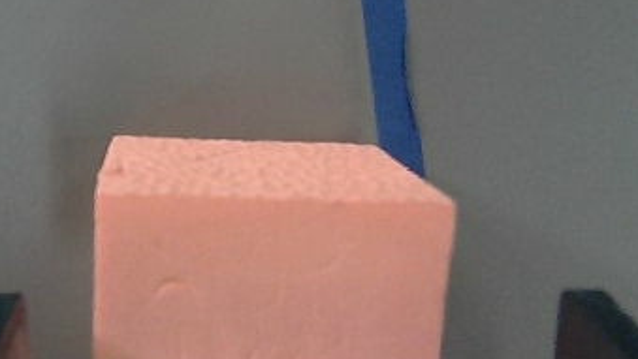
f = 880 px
| gripper tip distance to the orange block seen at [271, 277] (meters) | 0.022 |
